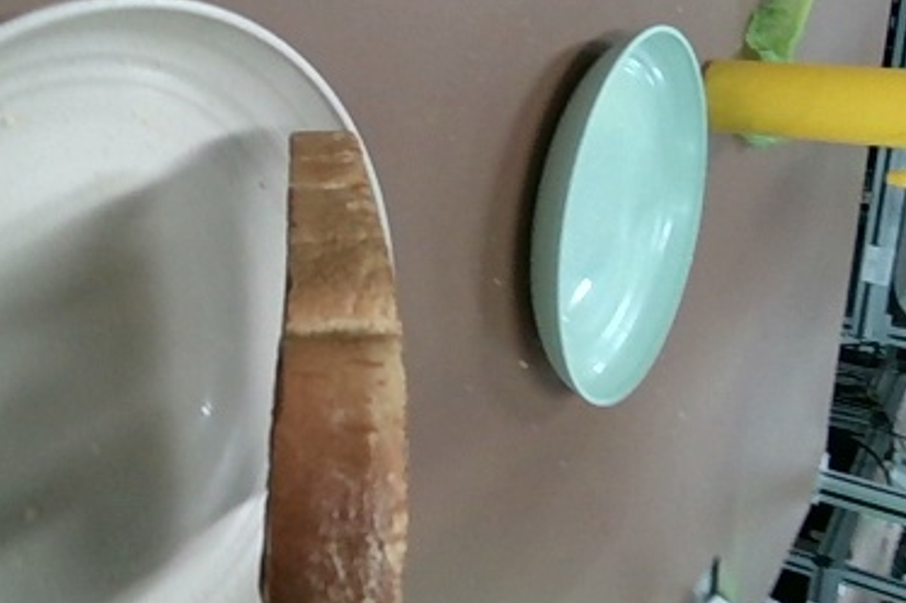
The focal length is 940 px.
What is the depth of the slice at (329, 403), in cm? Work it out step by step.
Physical span: about 1.7 cm
Endpoints: (275, 400), (405, 408)
Span in the image = sqrt((405 - 275)^2 + (408 - 400)^2) = 130 px
Distance from the camera = focal length * physical span / span in the image = 940 * 1.7 / 130 = 12.3 cm
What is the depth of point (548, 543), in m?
0.55
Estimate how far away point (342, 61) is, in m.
0.31
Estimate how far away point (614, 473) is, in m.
0.62
